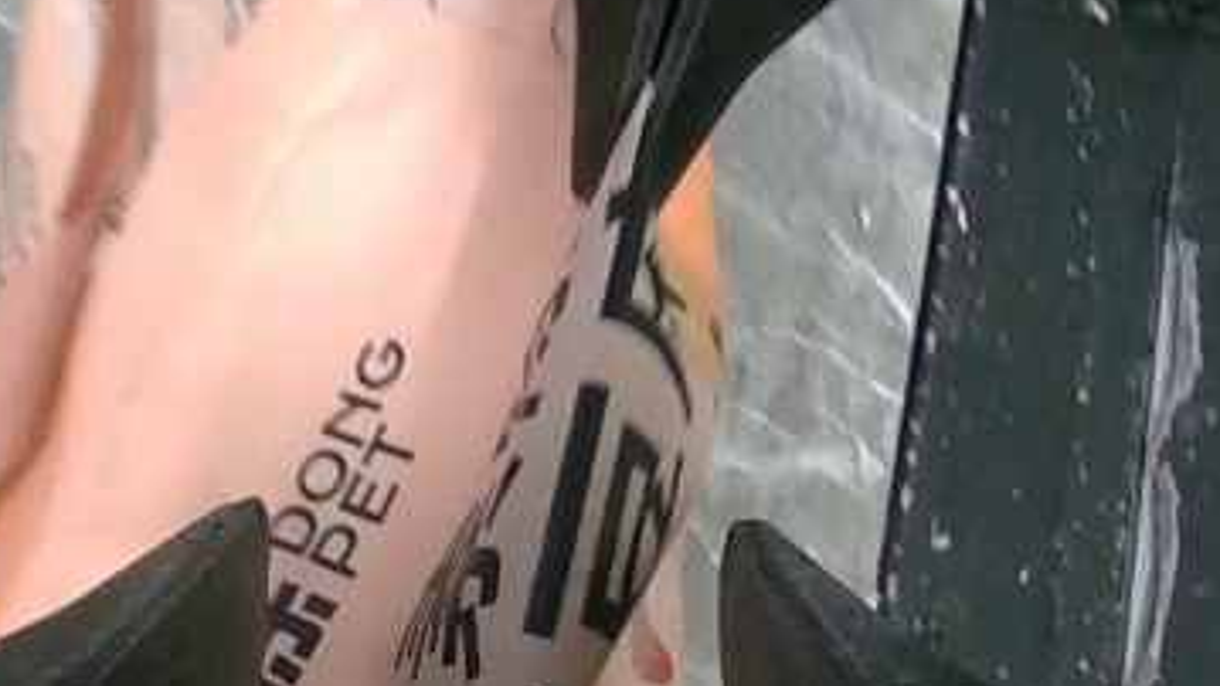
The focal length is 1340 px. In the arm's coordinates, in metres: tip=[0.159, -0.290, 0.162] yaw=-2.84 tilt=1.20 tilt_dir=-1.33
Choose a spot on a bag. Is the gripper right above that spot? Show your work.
Bag: at (297, 276)
Going straight down, the gripper lands at: (493, 547)
Gap right in the image ≈ -0.025 m
Gap up in the image ≈ 0.041 m
Image right, in the arm's axes = (cos(yaw), sin(yaw)) = (cos(-2.84), sin(-2.84)) = (-0.955, -0.297)
Image up, in the arm's axes = (-sin(yaw), cos(yaw)) = (0.297, -0.955)
Move = gap right × image right + gap up × image up = -0.025 × (-0.955, -0.297) + 0.041 × (0.297, -0.955) = (0.036, -0.032) m
New position = tip + move = (0.159, -0.290) + (0.036, -0.032) = (0.195, -0.322) m
Length of the move = √(0.036² + (-0.032)²) = 0.048 m
Lined up (within 0.02 m)? 0.048 ≥ 0.02, so no
